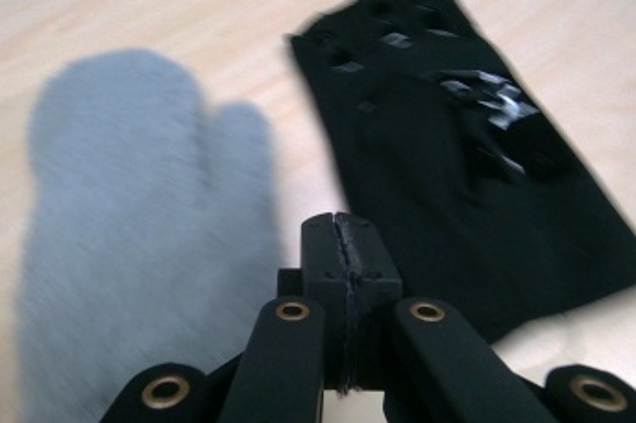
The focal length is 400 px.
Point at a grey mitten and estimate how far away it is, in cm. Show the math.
Location: (150, 265)
Edge pixels: (29, 243), (278, 253)
Apparent size = √((278 − 29)² + (253 − 243)²) = 249 px
Actual size ≈ 10.9 cm
Depth = focal length × actual size / apparent size = 400 × 10.9 / 249 = 17.5 cm
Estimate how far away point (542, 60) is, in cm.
20.8
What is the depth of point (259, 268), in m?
0.16
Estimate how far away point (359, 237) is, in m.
0.10
